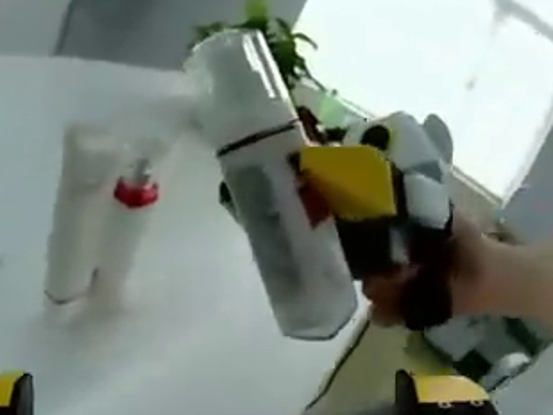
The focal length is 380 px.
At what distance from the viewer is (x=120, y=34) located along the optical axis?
8.866 ft

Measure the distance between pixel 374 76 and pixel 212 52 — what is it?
2221mm

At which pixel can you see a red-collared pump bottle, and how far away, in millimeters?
[124, 238], 293 millimeters

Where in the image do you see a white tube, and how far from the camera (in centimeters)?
[77, 213], 23.5 centimeters

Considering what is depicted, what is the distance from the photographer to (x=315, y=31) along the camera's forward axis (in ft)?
7.232

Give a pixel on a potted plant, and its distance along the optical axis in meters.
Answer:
[281, 50], 0.963 meters

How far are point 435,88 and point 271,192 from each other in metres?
2.210

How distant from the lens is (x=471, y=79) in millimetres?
1909

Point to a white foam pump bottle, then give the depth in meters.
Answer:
(271, 190), 0.134 meters

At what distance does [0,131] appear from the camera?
49.0 cm

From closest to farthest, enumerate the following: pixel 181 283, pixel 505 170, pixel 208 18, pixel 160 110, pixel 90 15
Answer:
1. pixel 181 283
2. pixel 160 110
3. pixel 505 170
4. pixel 208 18
5. pixel 90 15

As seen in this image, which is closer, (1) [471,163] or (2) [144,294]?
(2) [144,294]

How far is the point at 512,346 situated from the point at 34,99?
2.356 metres

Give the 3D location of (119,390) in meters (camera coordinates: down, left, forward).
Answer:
(0.148, 0.120, 0.259)

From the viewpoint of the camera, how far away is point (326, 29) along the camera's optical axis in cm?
217.9

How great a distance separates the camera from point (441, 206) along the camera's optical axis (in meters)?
0.176

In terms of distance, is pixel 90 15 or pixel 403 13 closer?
pixel 403 13

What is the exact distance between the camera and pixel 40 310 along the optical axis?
0.281 meters

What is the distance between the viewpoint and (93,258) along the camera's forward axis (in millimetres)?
280

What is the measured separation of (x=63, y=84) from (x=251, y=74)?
88.6 centimetres

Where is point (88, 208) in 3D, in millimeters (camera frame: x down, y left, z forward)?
(0, 129, 240)
